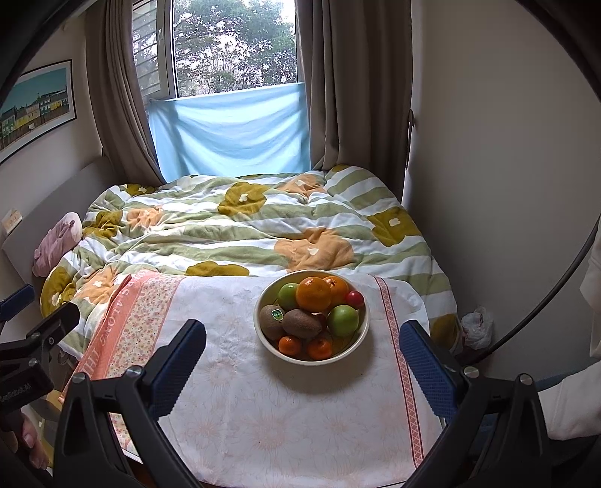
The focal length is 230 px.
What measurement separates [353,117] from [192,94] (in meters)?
1.078

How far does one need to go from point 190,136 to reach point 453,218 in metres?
1.667

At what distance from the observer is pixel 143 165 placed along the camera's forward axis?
1.248m

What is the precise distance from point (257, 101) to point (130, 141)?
2.969ft

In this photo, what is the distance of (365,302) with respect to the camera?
38.9 centimetres

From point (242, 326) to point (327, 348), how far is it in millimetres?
164

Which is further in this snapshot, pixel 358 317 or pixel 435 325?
pixel 435 325

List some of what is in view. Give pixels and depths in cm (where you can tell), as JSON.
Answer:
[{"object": "pink pillow", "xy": [56, 242]}, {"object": "small red fruit", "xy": [355, 298], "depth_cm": 38.1}, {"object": "cloth-covered table", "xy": [286, 420], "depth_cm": 27.1}]

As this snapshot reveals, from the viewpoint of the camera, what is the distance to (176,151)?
1373mm

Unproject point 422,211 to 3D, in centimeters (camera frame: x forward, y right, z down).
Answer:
(115.3, 68.1, -25.4)

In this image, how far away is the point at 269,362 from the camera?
1.135 feet

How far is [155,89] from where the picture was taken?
105.7cm

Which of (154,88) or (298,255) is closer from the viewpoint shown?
(298,255)

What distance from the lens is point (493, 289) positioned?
1.968ft

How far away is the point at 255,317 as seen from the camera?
37.5 cm

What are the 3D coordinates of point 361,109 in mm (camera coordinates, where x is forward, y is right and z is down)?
(1008, 320, -781)

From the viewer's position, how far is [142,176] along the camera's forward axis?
4.304 feet

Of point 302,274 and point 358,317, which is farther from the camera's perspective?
point 302,274
